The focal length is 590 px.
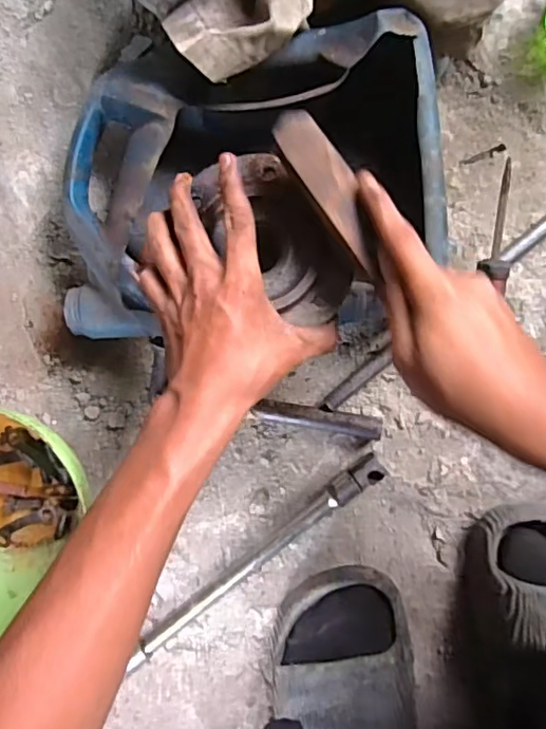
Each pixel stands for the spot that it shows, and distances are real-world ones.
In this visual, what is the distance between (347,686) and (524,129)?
0.474m

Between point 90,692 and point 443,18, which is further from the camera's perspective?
point 443,18

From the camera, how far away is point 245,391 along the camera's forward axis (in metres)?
0.375

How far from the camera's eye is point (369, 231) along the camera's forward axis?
0.374m

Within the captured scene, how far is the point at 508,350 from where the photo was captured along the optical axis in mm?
341

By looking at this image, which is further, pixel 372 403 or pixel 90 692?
pixel 372 403

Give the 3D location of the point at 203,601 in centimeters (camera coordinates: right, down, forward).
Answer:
(-6.2, 20.2, 53.3)

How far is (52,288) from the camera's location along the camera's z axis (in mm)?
541

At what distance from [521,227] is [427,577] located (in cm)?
30.8

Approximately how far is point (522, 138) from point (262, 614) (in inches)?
18.51

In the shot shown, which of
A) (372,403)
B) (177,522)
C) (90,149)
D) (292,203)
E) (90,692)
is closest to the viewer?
(90,692)

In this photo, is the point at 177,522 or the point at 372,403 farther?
the point at 372,403

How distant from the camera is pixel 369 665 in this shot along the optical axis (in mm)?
488

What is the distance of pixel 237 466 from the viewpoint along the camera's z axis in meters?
0.545

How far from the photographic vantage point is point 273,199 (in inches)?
16.58

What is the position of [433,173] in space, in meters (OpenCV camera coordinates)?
(0.117, -0.141, 0.436)

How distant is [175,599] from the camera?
1.804 ft

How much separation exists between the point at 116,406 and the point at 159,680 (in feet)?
0.811

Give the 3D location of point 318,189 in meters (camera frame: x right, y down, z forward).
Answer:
(0.028, -0.112, 0.373)

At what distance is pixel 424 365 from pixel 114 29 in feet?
1.366

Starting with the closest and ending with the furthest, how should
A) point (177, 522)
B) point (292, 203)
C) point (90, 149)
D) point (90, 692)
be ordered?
point (90, 692), point (177, 522), point (292, 203), point (90, 149)

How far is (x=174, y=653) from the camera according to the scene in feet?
1.825

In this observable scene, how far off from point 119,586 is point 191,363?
13.2cm
